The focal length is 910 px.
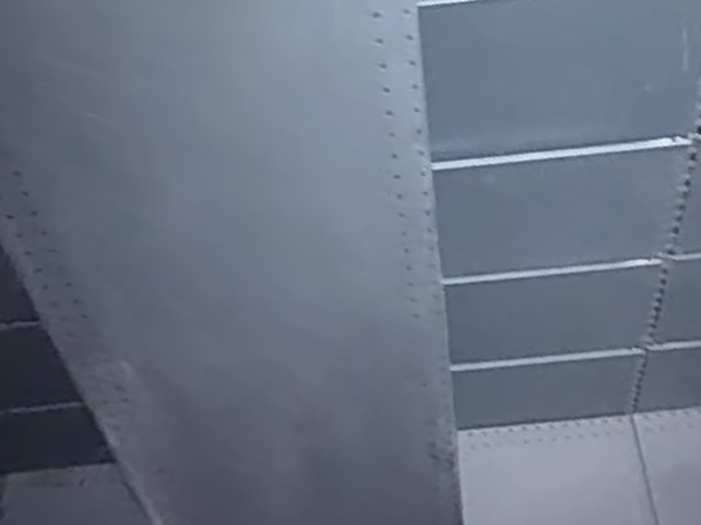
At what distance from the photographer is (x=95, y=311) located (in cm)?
109.2

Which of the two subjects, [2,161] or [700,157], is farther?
[700,157]

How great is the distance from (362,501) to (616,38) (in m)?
0.763

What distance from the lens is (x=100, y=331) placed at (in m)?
1.122

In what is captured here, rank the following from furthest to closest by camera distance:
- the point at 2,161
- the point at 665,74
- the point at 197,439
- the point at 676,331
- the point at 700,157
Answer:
1. the point at 676,331
2. the point at 197,439
3. the point at 700,157
4. the point at 665,74
5. the point at 2,161

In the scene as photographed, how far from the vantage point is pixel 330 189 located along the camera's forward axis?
37.60 inches

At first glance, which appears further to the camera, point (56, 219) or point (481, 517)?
point (481, 517)

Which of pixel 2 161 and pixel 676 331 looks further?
pixel 676 331

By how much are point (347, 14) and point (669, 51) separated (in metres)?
0.423

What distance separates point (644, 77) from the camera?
1.025 meters

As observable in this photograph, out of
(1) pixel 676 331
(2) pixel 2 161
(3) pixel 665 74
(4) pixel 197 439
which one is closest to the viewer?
(2) pixel 2 161

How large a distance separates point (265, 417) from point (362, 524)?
0.265m

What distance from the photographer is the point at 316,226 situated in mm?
1000

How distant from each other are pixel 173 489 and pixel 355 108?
29.56 inches

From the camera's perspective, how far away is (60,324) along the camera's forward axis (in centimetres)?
108.7

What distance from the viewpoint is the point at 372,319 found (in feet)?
3.612

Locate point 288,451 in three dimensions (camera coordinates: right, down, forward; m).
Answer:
(-0.087, 0.270, 1.309)

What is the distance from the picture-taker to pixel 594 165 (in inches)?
44.20

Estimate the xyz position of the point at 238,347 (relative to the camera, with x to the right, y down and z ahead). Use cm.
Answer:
(-14.2, 10.9, 118.1)

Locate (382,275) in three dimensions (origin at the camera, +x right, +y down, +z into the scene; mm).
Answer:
(38, 15, 1028)

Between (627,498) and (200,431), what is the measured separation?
801 millimetres

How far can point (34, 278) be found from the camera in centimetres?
102.4

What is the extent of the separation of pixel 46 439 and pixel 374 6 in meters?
1.244
